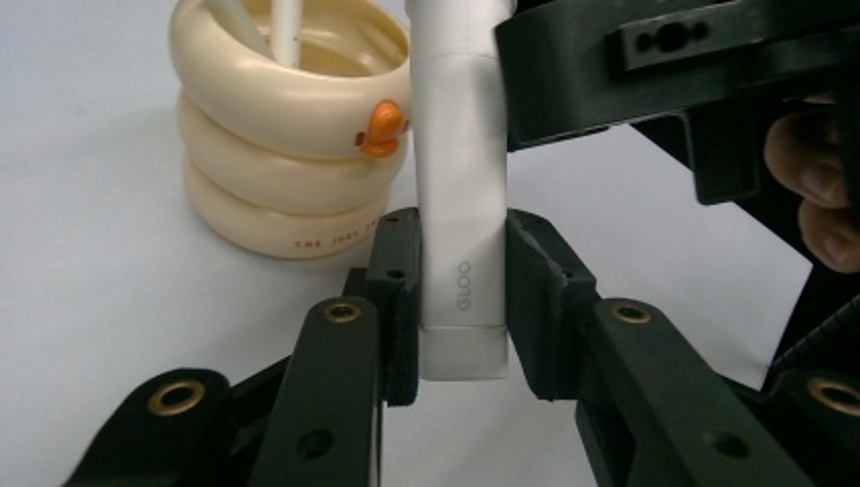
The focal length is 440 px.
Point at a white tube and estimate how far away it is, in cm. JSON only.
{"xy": [457, 96], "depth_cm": 8.9}
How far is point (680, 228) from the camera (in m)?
0.360
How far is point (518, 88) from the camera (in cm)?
8.9
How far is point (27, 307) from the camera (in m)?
0.167
